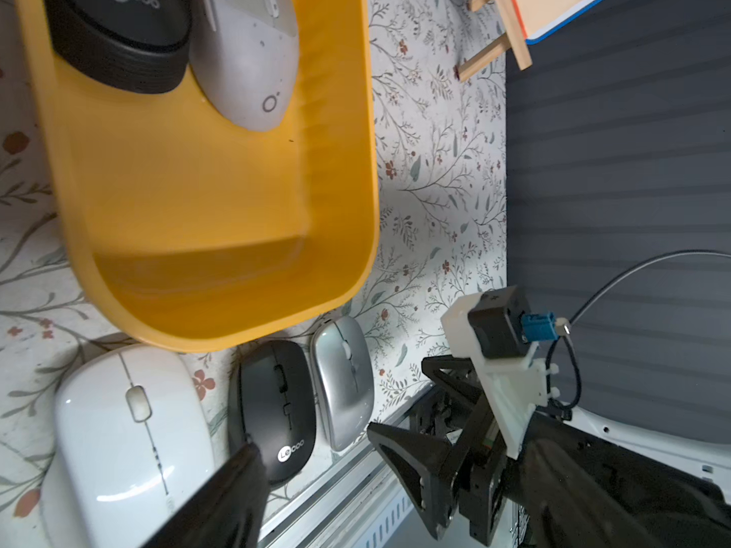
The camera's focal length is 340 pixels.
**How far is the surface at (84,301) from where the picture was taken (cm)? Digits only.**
17.3

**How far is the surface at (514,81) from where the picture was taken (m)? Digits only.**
0.628

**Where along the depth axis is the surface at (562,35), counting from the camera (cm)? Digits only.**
56.6

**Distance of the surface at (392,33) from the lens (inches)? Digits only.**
13.3

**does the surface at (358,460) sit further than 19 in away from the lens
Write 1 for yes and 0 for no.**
0

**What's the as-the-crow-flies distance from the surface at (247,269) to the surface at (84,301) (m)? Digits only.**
0.082

